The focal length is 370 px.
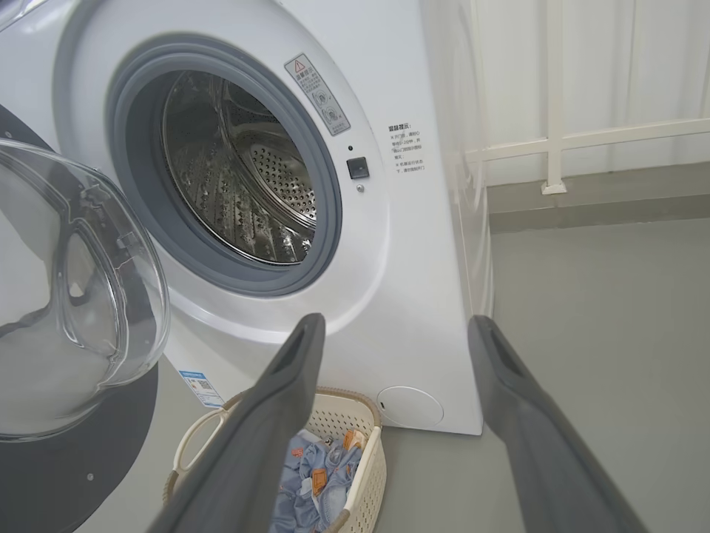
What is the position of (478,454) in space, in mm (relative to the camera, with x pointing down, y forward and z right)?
(290, 544, 190)

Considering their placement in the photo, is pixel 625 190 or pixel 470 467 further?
pixel 625 190

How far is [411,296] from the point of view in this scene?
0.439m

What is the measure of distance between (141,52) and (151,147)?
0.150 m

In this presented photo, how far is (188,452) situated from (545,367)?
598 mm

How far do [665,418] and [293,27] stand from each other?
0.705m

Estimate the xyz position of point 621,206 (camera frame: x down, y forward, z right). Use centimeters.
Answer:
(-17.1, 96.9, 75.6)

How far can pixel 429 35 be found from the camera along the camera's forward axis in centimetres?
29.9

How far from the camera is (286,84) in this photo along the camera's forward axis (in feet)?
1.212

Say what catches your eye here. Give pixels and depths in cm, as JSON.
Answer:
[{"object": "white railing", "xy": [651, 130], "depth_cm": 92.5}, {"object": "steel drum", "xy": [245, 186], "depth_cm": 74.9}, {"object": "grey seal", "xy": [330, 222], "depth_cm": 44.1}, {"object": "basket", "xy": [359, 473], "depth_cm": 41.7}, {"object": "floor", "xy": [651, 333], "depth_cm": 63.5}]

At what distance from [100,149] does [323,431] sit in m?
0.530

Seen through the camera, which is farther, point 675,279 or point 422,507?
point 675,279

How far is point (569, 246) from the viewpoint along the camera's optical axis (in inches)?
37.40

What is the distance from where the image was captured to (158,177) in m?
0.548

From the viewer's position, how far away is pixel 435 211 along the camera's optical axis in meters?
0.370

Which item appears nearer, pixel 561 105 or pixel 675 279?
pixel 675 279

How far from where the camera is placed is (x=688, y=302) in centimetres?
67.0

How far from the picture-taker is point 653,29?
2.763ft
